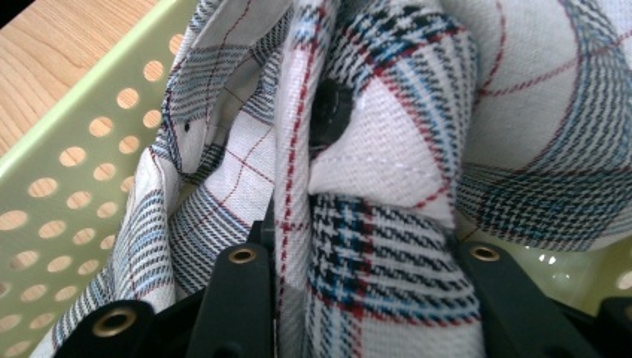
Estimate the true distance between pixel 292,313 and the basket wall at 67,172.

Estimated: 11.0cm.

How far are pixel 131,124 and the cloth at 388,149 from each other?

11.9cm

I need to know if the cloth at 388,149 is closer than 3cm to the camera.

no

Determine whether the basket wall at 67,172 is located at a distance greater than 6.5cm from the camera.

yes

